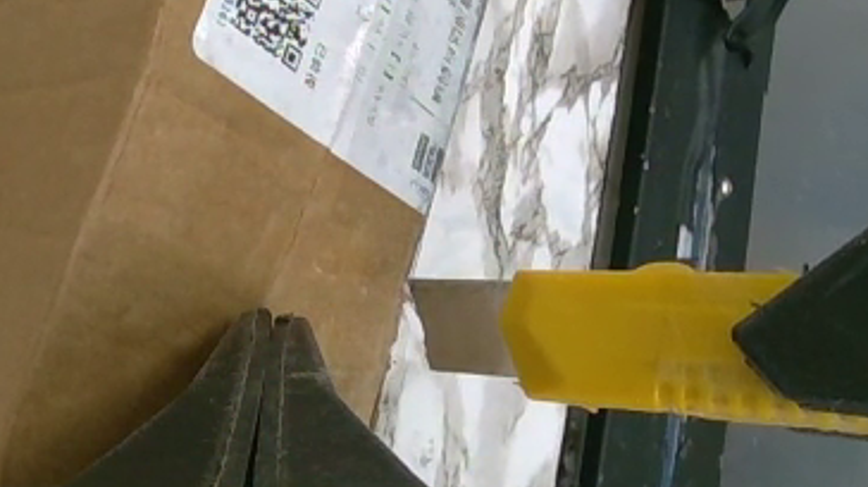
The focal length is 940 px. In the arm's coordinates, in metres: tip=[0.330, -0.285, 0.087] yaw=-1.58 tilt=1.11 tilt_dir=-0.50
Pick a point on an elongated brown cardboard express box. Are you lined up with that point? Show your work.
Elongated brown cardboard express box: pixel (94, 201)
Spot straight below the gripper: (43, 314)
Error right in the picture ≈ -0.032 m, ignoring height (the point only appears right of the landing spot because of the viewpoint)
Error up in the picture ≈ 0.020 m
Picture right, in the arm's axes = (cos(yaw), sin(yaw)) = (cos(-1.58), sin(-1.58)) = (-0.009, -1.000)
Picture up, in the arm's axes = (-sin(yaw), cos(yaw)) = (1.000, -0.009)
Move = error right * picture right + error up * picture up = -0.032 * (-0.009, -1.000) + 0.020 * (1.000, -0.009) = (0.020, 0.032) m
New position = tip + move = (0.330, -0.285) + (0.020, 0.032) = (0.350, -0.253) m
Distance to move = sqrt(0.020^2 + 0.032^2) = 0.038 m
Lined up (within 0.02 m)? 0.038 >= 0.02, so no
